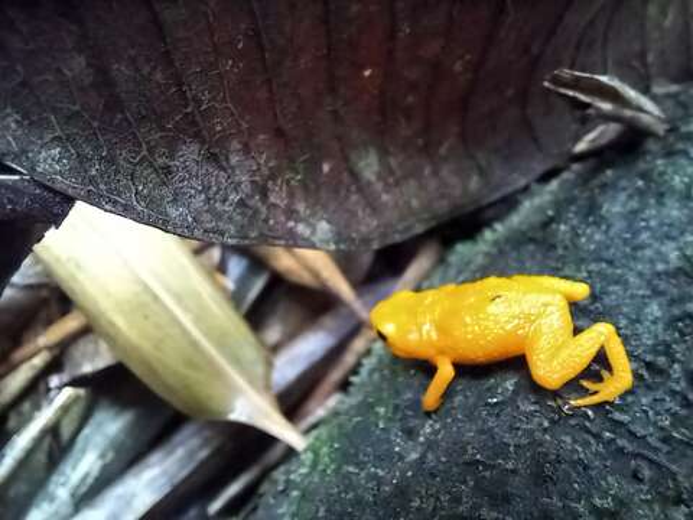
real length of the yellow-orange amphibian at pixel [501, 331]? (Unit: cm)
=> approx. 1.8 cm
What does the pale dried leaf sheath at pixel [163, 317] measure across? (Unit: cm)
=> approx. 0.9 cm
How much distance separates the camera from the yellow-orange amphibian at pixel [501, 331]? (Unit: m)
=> approx. 0.078 m
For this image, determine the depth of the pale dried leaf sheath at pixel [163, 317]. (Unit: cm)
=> approx. 8.4 cm
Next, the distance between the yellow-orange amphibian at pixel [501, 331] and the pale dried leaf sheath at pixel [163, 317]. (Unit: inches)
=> approx. 1.0 in
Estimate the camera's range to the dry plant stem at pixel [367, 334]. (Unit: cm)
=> approx. 9.7 cm
